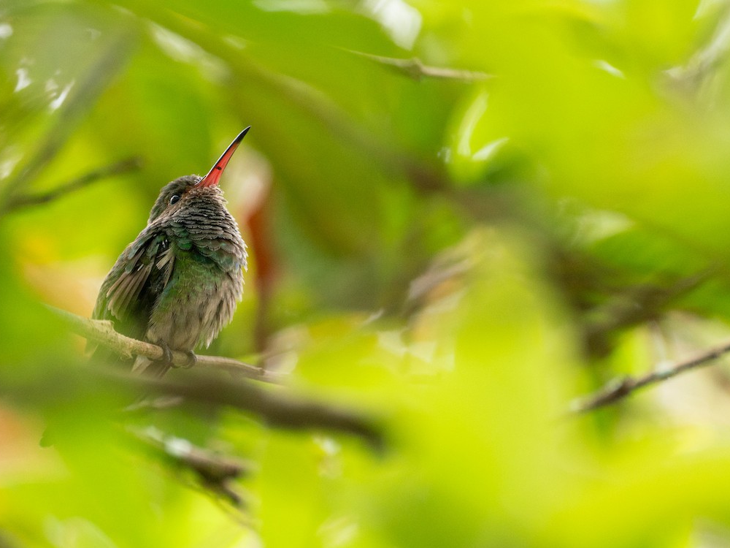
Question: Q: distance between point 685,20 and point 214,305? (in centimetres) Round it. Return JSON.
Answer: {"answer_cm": 17}

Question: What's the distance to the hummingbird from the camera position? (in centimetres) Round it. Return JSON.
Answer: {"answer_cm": 32}

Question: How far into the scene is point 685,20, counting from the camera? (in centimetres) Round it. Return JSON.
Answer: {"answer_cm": 17}

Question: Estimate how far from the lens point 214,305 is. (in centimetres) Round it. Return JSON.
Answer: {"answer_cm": 31}

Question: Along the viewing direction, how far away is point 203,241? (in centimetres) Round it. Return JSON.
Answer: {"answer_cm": 31}

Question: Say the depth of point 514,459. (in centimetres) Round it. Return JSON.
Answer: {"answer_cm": 15}

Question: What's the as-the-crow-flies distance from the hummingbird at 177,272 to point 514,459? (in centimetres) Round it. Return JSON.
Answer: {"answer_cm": 19}

